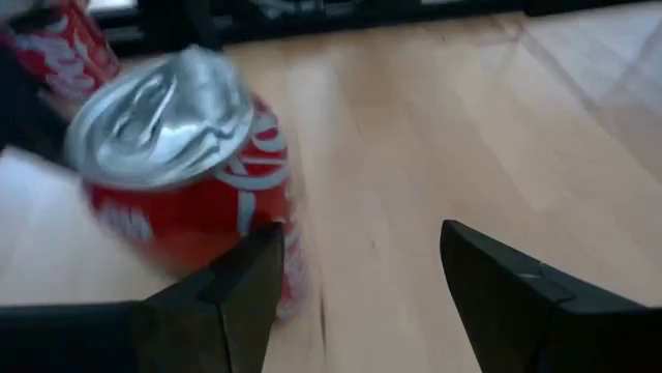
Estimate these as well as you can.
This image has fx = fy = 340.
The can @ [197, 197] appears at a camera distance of 9.4 centimetres.
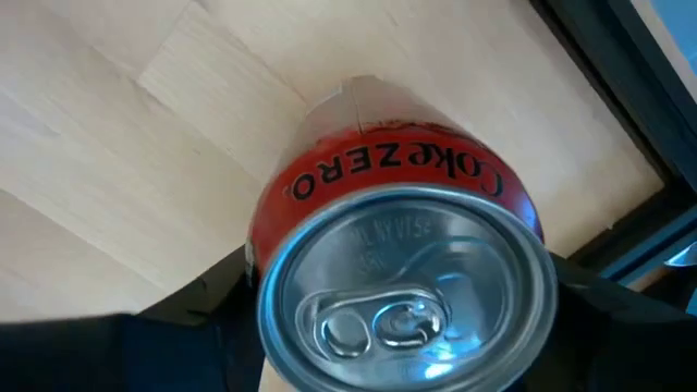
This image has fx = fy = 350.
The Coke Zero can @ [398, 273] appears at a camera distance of 6.6 centimetres.
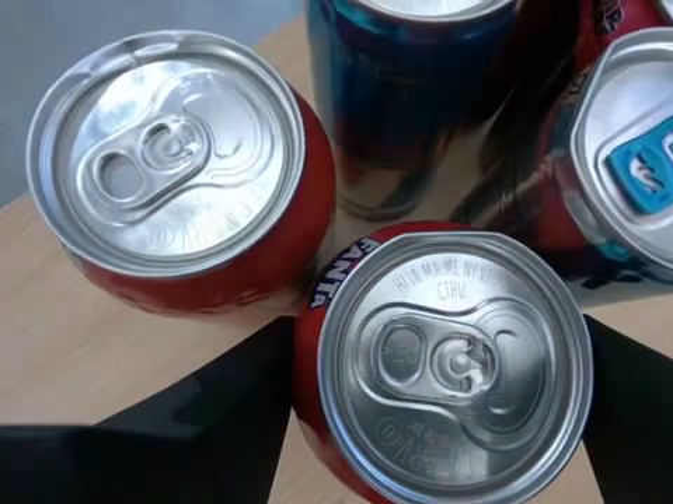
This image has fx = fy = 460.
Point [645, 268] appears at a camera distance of 8.1 centimetres.
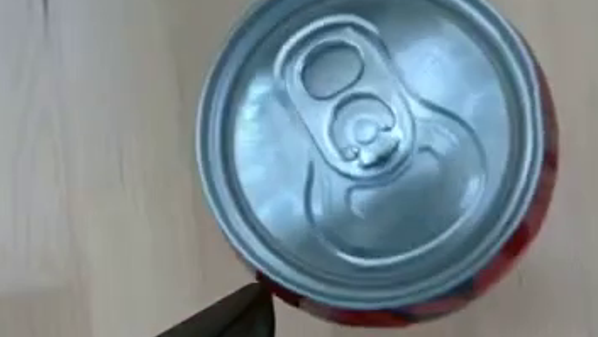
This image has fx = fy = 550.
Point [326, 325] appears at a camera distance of 20.4 centimetres.
